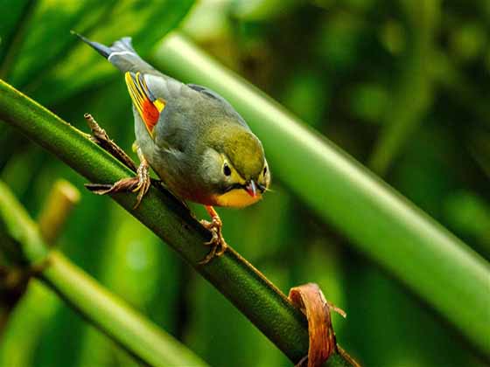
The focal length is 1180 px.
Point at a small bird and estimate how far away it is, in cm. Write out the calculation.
Pixel: (187, 141)
Edge pixels: (73, 32), (241, 205)
Apparent size = √((241 − 73)² + (205 − 32)²) = 241 px
Real size ≈ 11.0 cm
Distance from the camera = focal length × real size ÷ apparent size = 1180 × 11.0 ÷ 241 = 53.9 cm
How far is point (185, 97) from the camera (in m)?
0.55
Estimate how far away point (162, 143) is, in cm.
55.5
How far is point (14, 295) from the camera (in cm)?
55.4
